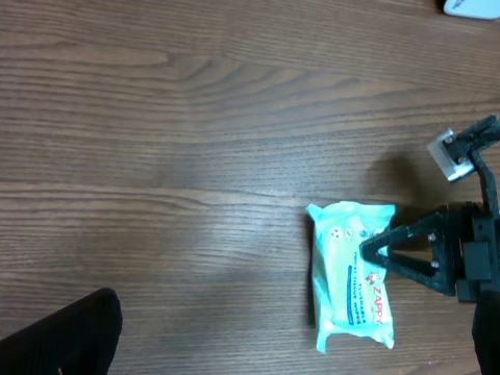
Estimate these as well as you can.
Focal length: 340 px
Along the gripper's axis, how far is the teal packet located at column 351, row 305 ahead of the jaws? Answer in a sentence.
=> The along-axis distance from the fingertips to the teal packet works out to 5.5 inches.
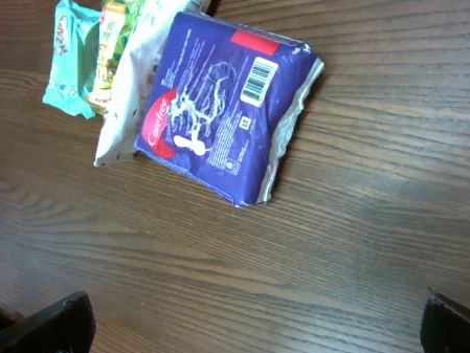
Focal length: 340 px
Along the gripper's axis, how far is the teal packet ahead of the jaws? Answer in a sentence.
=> The along-axis distance from the fingertips to the teal packet works out to 12.8 inches.
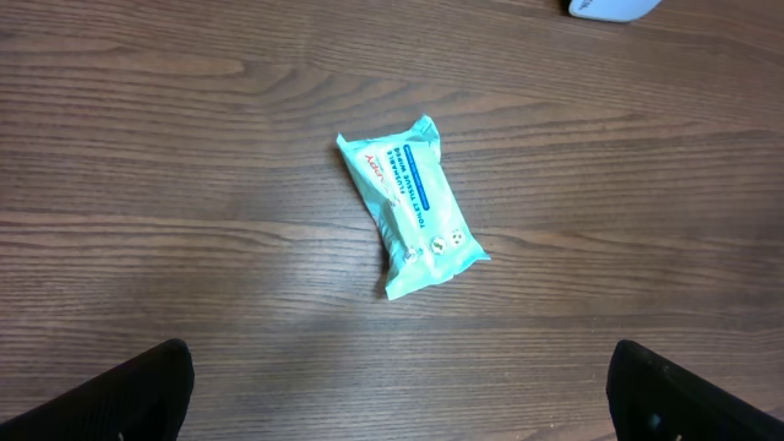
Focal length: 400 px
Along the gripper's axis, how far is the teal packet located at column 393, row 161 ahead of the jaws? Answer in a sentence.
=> The along-axis distance from the fingertips to the teal packet works out to 8.1 inches.
